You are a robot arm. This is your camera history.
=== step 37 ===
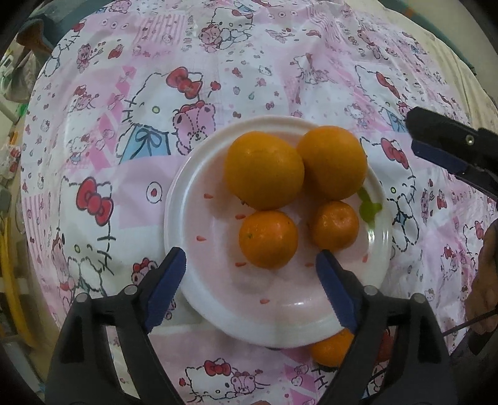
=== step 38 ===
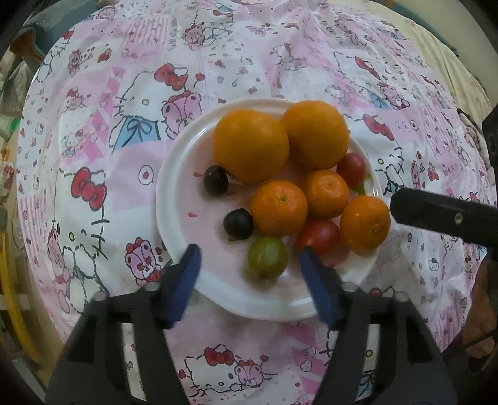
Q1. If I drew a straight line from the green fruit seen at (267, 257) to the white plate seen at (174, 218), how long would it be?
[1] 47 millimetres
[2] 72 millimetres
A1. 2

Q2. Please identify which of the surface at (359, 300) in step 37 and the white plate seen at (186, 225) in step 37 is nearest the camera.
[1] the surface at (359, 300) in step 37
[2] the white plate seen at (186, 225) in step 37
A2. 1

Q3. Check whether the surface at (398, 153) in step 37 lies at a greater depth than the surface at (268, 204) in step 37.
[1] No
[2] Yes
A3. 2

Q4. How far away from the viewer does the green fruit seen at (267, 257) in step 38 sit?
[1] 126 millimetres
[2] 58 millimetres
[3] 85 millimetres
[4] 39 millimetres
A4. 1

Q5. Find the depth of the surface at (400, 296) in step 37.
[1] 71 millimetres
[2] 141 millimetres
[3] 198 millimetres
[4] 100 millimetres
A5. 2

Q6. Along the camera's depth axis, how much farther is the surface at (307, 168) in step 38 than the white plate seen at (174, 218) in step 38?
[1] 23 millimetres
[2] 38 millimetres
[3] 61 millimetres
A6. 1

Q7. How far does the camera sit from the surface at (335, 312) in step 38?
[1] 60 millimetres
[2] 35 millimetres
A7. 1

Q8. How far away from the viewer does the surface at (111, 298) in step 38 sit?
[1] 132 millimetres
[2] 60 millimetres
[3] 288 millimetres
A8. 2

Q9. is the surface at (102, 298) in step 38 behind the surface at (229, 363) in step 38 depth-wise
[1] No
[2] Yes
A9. 1

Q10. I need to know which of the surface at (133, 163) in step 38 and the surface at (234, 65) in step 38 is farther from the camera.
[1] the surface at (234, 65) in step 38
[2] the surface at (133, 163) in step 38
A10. 1

